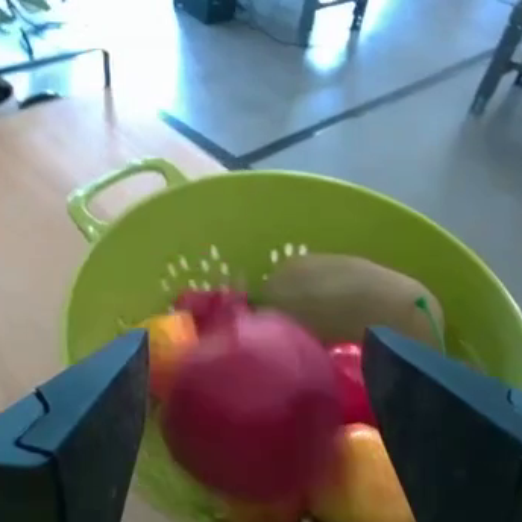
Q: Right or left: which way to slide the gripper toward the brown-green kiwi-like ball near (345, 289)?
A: right
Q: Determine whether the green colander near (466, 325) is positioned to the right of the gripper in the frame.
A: yes
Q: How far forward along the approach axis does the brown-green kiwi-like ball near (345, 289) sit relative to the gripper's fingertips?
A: 70 mm
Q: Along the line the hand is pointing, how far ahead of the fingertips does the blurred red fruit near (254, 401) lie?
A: 6 mm
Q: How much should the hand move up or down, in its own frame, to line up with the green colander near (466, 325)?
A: down by 29 mm
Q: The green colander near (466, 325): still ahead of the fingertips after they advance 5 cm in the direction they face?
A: yes
